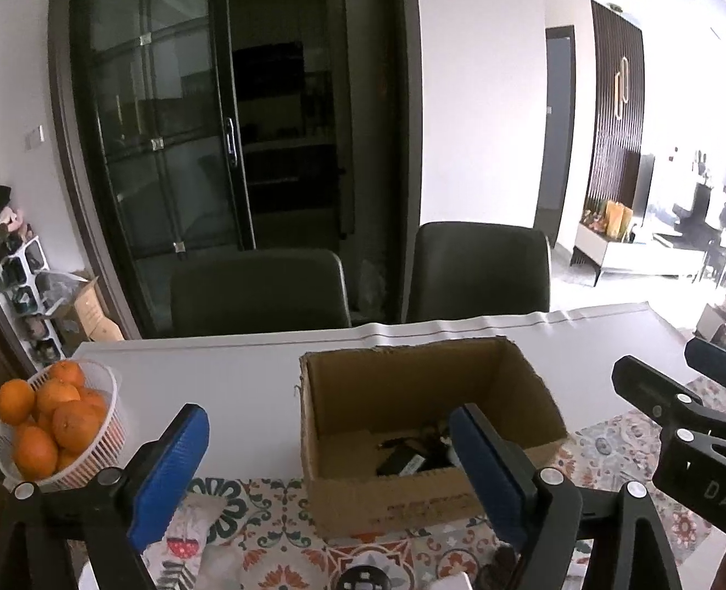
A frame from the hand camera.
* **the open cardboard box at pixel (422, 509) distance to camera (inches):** 10.4
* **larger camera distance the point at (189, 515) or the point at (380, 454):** point at (380, 454)
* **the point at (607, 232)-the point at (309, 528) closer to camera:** point at (309, 528)
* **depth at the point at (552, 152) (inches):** 118.3
